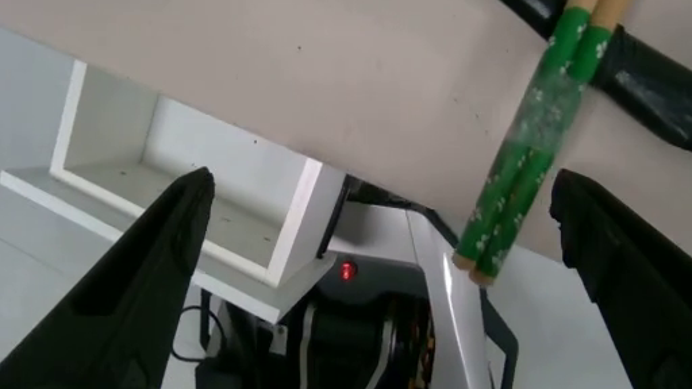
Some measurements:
The distance from the camera to the surface at (407,127) is 6.1 inches.
The straight-line distance between the surface at (256,345) and the surface at (530,384) is 24.5 inches.
From the camera's viewpoint, the closer of the surface at (38,188) and the surface at (530,384) is the surface at (38,188).
The distance from the camera to the surface at (256,345) is 32.8 inches.
The depth of the surface at (422,49) is 5.9 inches.
